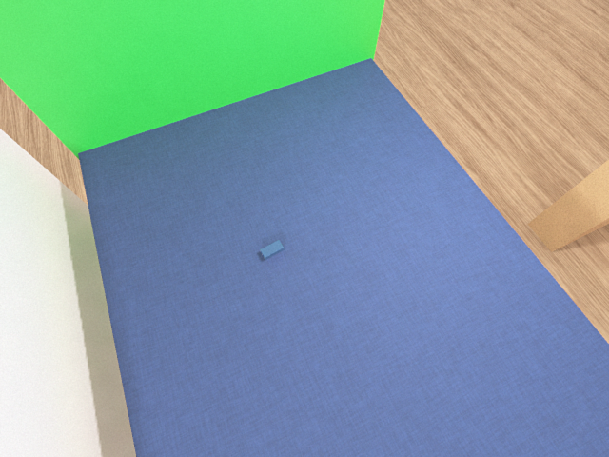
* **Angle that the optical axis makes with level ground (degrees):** 63
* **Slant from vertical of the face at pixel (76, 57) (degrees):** 0
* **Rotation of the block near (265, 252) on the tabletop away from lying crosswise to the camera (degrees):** 31
